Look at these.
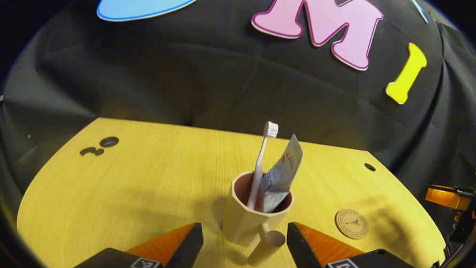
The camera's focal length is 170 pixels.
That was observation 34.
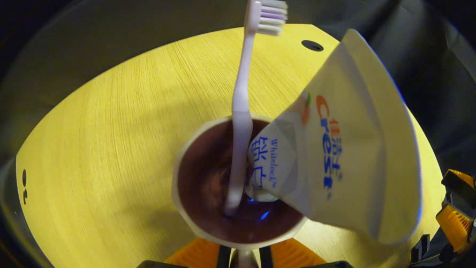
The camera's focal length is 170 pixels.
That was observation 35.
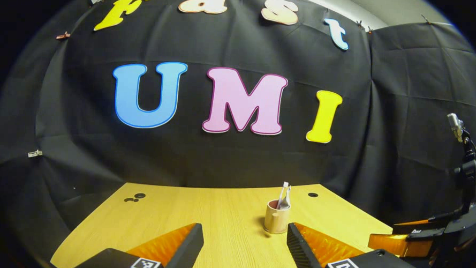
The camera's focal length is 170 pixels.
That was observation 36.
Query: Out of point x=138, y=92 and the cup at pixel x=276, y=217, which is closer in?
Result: cup at pixel x=276, y=217
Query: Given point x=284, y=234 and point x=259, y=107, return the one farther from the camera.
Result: point x=259, y=107
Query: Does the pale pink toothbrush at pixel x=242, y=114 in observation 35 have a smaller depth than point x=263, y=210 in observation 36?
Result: Yep
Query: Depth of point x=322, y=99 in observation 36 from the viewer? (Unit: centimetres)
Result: 75.9
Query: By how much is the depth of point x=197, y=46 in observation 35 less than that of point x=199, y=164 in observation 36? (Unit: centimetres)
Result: 46.7
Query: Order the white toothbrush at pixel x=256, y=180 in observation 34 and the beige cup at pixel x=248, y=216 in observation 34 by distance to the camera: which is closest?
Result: beige cup
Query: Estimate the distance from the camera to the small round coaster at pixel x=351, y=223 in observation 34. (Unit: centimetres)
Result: 23.8
